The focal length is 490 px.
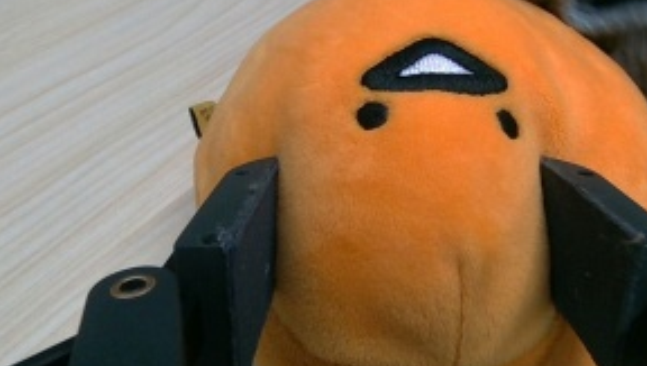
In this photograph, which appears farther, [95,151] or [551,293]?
[95,151]

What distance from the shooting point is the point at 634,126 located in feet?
0.306

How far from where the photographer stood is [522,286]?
80 millimetres

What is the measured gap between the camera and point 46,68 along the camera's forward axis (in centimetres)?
25.6

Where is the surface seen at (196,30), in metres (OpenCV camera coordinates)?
(-0.071, -0.087, 0.279)

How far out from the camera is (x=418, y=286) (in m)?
0.078

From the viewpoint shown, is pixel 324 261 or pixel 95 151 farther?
pixel 95 151

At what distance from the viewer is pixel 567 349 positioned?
0.279ft

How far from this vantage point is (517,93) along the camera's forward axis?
88 mm

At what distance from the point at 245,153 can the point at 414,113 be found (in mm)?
36

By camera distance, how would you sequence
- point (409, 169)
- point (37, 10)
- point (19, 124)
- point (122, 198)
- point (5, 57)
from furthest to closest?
1. point (37, 10)
2. point (5, 57)
3. point (19, 124)
4. point (122, 198)
5. point (409, 169)

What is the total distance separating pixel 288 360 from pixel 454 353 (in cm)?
3.1

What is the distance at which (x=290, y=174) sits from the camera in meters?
0.088

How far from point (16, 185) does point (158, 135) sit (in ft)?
0.186

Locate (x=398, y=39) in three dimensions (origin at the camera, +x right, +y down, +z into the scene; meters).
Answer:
(0.015, -0.028, 0.093)

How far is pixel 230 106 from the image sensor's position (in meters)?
0.111

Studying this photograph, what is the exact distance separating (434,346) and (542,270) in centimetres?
2.3

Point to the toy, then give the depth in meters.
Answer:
[427,218], 0.078 meters
